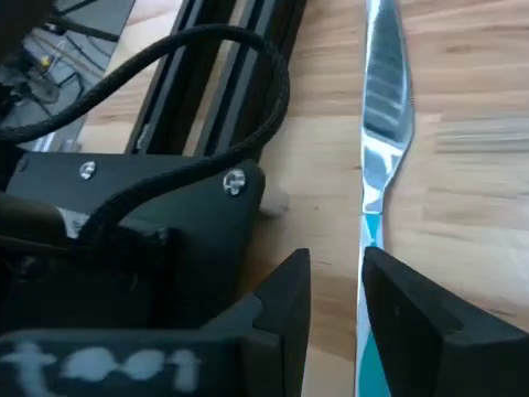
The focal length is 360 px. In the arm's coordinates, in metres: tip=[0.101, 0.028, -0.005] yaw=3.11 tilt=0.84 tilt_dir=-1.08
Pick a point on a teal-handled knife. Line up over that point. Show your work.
Teal-handled knife: pixel (382, 100)
Where the gripper would land: (364, 273)
Error right in the image ~ 0.013 m
Error up in the image ~ 0.065 m
Image right, in the arm's axes = (cos(yaw), sin(yaw)) = (cos(3.11), sin(3.11)) = (-1.000, 0.032)
Image up, in the arm's axes = (-sin(yaw), cos(yaw)) = (-0.032, -1.000)
Move = error right * image right + error up * image up = 0.013 * (-1.000, 0.032) + 0.065 * (-0.032, -1.000) = (-0.015, -0.065) m
Target = tip + move = (0.101, 0.028) + (-0.015, -0.065) = (0.086, -0.037) m
Length of the move = sqrt((-0.015)**2 + (-0.065)**2) = 0.067 m
Lined up before moving (within 0.02 m)? 0.067 >= 0.02, so no
